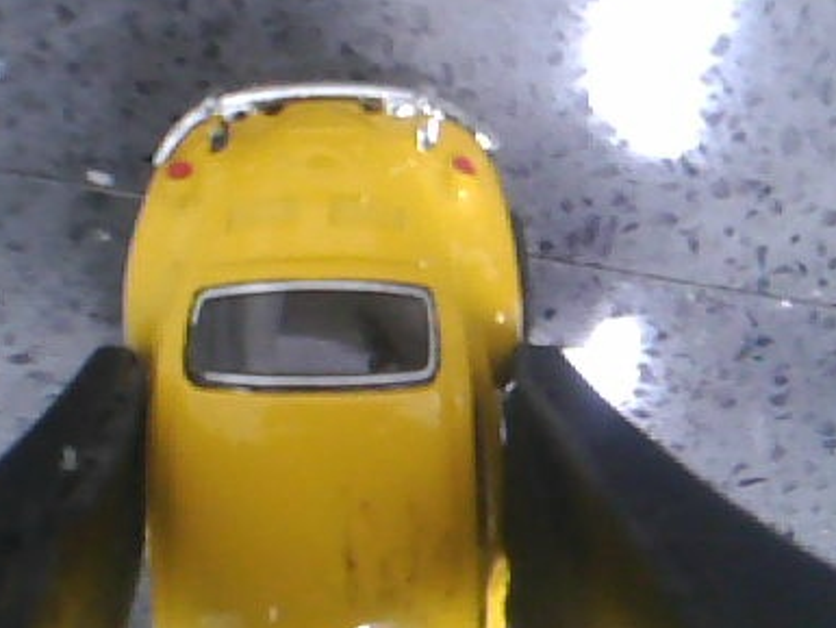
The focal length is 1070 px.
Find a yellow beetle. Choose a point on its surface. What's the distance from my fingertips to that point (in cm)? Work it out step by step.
Where the fingertips would meet: at (321, 480), depth ≈ 11.6 cm
Yellow beetle: at (326, 274), depth ≈ 10.6 cm
Ahead = object depth - fingertip depth = 10.6 - 11.6 = -1.0 cm
Right of the fingertips ≈ 0.1 cm
Down from the fingertips ≈ -2.3 cm
Total distance = sqrt(ahead^2 + right^2 + down^2) = sqrt((-1.0)^2 + 0.1^2 + (-2.3)^2) = 2.5 cm
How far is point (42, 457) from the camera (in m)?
0.08
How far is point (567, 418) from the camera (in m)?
0.09
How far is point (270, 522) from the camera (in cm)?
9.7
